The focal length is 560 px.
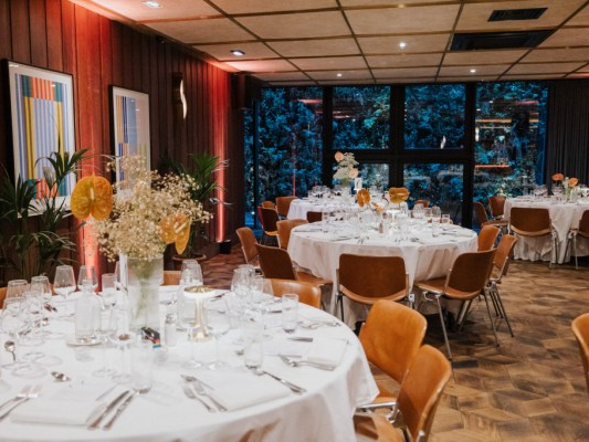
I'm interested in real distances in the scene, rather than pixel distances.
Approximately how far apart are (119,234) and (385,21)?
4.77m

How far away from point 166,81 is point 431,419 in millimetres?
6367

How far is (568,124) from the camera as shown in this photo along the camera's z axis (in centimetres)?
1062

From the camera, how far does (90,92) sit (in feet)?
18.2

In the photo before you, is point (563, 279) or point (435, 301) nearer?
point (435, 301)

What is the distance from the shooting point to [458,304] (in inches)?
204

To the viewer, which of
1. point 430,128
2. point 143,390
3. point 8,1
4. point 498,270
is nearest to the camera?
point 143,390

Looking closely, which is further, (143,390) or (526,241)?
(526,241)

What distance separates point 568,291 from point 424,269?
3026 millimetres

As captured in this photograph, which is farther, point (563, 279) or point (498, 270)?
point (563, 279)

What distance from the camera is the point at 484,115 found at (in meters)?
11.0

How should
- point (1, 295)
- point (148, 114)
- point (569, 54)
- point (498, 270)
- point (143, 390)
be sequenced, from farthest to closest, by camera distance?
point (569, 54)
point (148, 114)
point (498, 270)
point (1, 295)
point (143, 390)

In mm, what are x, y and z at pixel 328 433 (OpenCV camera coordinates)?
(112, 698, 1836)

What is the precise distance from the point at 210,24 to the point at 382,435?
5097 millimetres

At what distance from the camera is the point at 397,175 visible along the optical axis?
443 inches

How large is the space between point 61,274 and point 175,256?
462 cm

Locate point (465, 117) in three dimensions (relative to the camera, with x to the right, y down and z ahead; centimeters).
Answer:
(335, -202, 1098)

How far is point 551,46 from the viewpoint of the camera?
7430mm

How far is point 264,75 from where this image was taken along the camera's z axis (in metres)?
9.91

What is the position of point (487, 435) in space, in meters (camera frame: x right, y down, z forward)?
(1.12, 1.24, 3.25)

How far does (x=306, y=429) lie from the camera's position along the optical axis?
70.2 inches

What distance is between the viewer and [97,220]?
2.30 metres

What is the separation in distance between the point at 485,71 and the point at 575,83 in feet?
7.47
